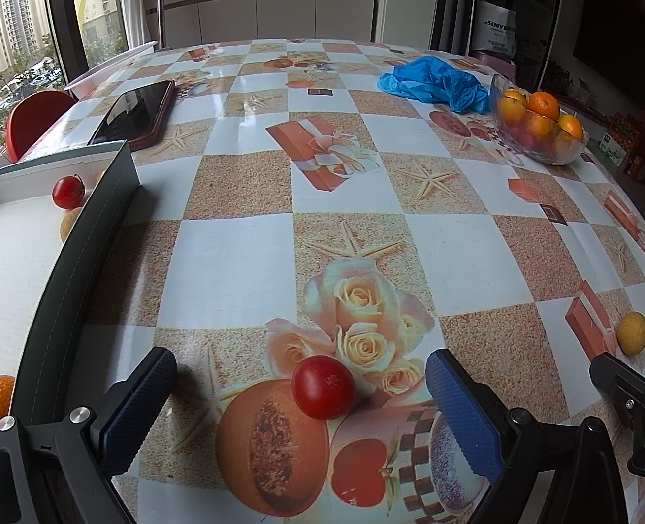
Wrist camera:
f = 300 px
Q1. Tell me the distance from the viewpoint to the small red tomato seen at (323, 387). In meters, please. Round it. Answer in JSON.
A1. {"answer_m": 0.09}

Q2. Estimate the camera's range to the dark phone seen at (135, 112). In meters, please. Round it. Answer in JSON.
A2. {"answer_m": 0.24}

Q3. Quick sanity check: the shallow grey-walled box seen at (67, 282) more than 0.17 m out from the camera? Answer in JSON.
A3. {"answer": false}

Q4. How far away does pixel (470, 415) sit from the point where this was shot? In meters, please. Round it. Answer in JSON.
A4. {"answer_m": 0.07}

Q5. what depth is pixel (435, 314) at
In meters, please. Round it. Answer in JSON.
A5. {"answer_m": 0.13}

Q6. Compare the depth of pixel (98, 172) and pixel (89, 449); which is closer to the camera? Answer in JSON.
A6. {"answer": "pixel (89, 449)"}

